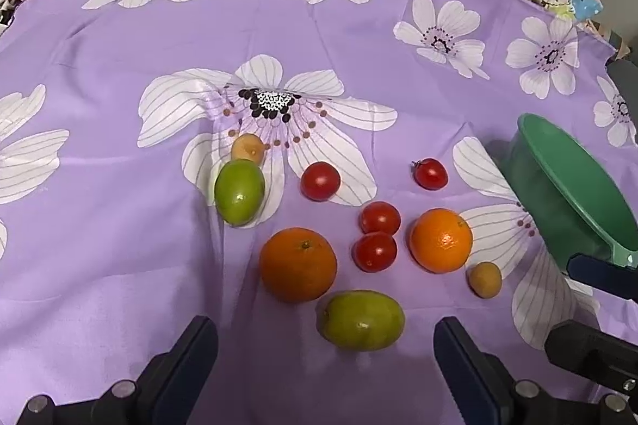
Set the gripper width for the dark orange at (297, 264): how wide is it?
4.2 cm.
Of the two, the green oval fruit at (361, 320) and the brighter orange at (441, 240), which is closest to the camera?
The green oval fruit.
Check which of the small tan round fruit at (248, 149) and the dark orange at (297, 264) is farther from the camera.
The small tan round fruit.
